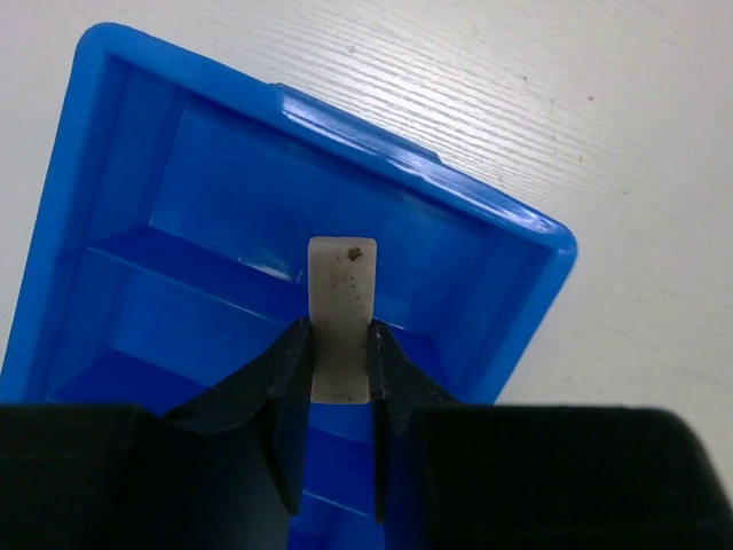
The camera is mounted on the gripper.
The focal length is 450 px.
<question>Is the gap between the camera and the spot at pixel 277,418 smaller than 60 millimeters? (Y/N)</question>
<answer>N</answer>
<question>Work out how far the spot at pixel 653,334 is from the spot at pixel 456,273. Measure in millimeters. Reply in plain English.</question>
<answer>The vector from the spot at pixel 653,334 to the spot at pixel 456,273 has a length of 131 millimeters.</answer>
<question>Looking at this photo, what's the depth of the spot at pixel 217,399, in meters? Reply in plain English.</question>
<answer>The estimated depth of the spot at pixel 217,399 from the camera is 0.082 meters.</answer>
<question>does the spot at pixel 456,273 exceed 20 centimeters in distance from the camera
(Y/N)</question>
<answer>Y</answer>
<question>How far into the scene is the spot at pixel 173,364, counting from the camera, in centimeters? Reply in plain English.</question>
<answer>The range from the camera to the spot at pixel 173,364 is 27.7 centimeters.</answer>
